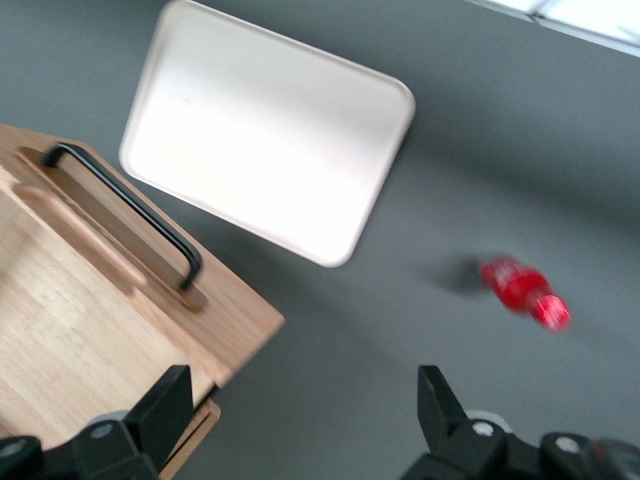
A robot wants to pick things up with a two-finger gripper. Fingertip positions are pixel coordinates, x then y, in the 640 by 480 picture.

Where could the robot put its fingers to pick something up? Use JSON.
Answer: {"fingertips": [[519, 320], [552, 281]]}

